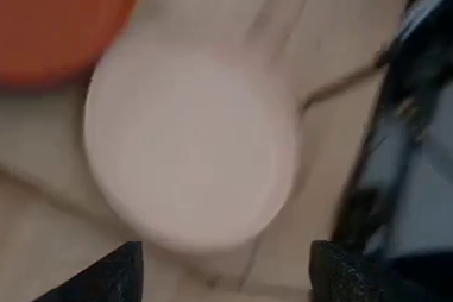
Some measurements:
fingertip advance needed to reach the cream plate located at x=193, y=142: 24.3 centimetres
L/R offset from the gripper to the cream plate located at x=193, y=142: 1.4 centimetres to the left
